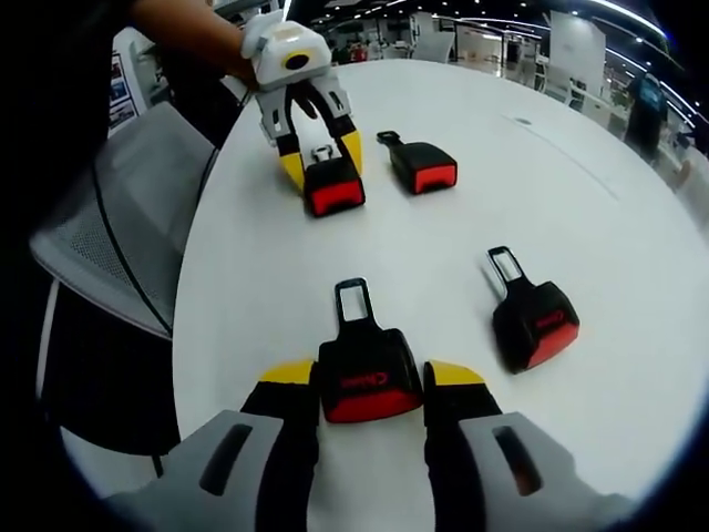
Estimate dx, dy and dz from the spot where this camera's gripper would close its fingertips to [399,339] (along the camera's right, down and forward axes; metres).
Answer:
(0.016, -0.020, -0.005)

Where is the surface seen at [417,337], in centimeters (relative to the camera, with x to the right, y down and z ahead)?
(3.6, 4.9, 14.2)

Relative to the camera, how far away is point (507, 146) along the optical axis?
28.4 centimetres

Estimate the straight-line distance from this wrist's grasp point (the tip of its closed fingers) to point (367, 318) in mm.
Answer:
30

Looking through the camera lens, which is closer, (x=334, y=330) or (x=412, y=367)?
(x=412, y=367)

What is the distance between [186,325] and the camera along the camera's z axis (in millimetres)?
165

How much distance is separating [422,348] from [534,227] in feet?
0.542

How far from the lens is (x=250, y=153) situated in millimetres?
368

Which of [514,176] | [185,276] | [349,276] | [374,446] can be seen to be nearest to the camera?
[374,446]

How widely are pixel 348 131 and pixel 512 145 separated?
0.273 m

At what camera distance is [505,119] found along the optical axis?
370 millimetres

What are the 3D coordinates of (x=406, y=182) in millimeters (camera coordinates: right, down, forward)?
(45, -79, 223)

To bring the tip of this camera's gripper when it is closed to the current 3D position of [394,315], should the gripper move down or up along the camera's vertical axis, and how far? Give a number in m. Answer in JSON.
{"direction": "up", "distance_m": 0.025}

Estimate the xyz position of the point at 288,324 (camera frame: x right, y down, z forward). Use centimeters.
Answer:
(-5.2, 4.5, 15.8)

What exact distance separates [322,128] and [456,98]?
0.372m

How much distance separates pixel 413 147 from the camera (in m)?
0.229

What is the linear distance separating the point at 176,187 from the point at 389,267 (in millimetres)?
395

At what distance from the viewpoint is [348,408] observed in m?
0.097

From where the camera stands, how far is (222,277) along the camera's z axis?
19.3 cm

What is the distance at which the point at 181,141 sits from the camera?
30.4 centimetres

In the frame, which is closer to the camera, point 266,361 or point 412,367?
point 412,367

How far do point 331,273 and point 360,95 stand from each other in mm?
569

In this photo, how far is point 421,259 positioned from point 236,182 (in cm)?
29.1

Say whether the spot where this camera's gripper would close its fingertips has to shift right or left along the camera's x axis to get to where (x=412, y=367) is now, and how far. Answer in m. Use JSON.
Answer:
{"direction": "right", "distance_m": 0.022}

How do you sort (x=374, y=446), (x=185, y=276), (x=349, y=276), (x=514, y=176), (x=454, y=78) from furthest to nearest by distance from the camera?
(x=454, y=78) → (x=514, y=176) → (x=185, y=276) → (x=349, y=276) → (x=374, y=446)

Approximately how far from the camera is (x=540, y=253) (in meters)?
0.165
